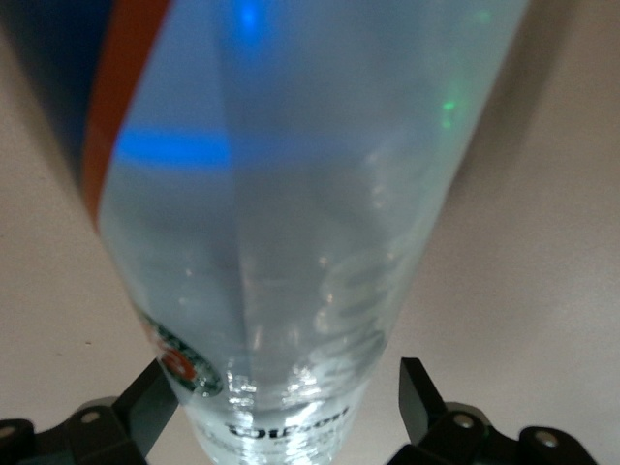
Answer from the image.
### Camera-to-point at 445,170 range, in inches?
5.3 inches

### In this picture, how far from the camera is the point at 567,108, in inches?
4.8 inches

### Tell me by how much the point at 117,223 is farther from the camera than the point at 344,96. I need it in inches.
1.0 inches

